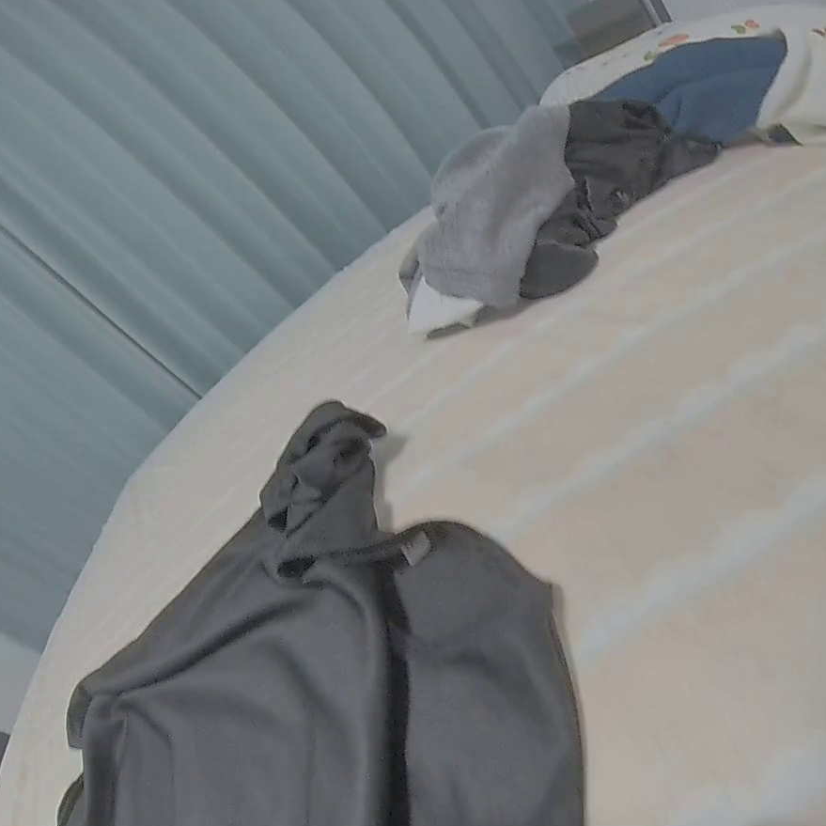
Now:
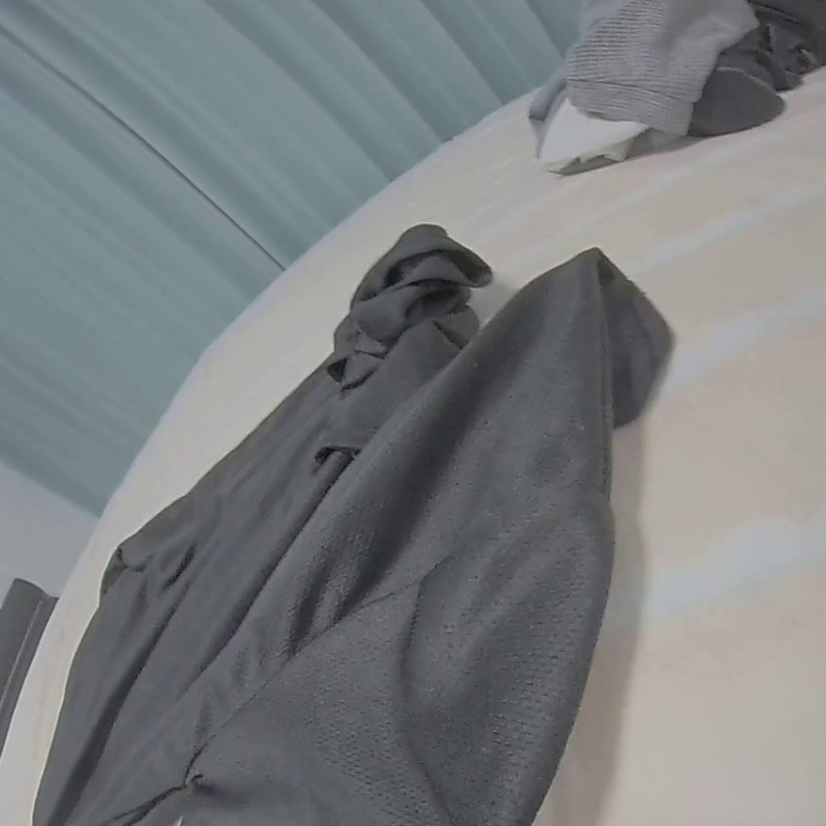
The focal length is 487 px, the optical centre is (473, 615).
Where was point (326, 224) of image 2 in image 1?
[234, 352]
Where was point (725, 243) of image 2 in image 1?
[535, 421]
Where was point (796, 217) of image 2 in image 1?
[586, 390]
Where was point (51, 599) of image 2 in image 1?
out of view
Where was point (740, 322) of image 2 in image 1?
[538, 496]
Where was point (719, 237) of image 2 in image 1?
[532, 414]
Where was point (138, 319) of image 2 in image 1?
[62, 452]
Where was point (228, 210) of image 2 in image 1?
[142, 345]
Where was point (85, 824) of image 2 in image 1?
out of view
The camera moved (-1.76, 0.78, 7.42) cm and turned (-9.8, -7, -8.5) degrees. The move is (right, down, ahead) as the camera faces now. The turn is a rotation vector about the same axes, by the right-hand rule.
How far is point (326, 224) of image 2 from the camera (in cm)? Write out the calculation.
In image 1: (234, 352)
Lens distortion: too large to triangulate
Depth ≈ 114.8 cm
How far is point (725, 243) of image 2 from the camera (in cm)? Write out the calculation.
In image 1: (535, 421)
Lens distortion: too large to triangulate
Depth ≈ 14.6 cm
